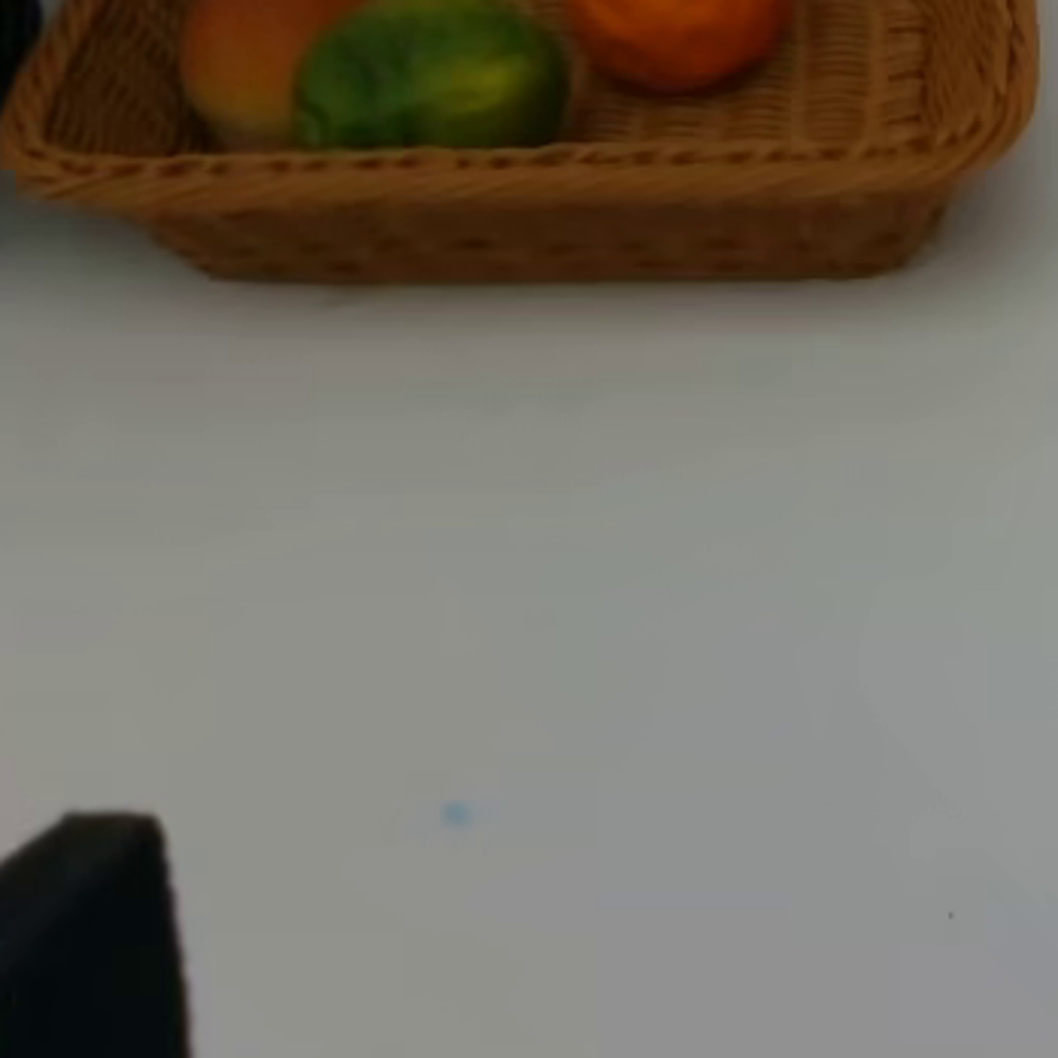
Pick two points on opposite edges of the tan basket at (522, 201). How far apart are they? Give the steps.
True size ≈ 28.8 cm
Edges: (25, 68), (1036, 29)
Apparent size = √((1036 - 25)² + (68 - 29)²) = 1012 px
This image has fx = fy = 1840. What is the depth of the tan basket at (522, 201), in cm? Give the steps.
Depth = focal length · true size / apparent size = 1840 · 28.8 / 1012 = 52.4 cm
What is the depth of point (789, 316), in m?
0.540
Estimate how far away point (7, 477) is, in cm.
52.0
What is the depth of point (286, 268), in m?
0.551
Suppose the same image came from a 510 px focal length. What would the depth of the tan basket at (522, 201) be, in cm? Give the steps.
Depth = focal length · true size / apparent size = 510 · 28.8 / 1012 = 14.5 cm
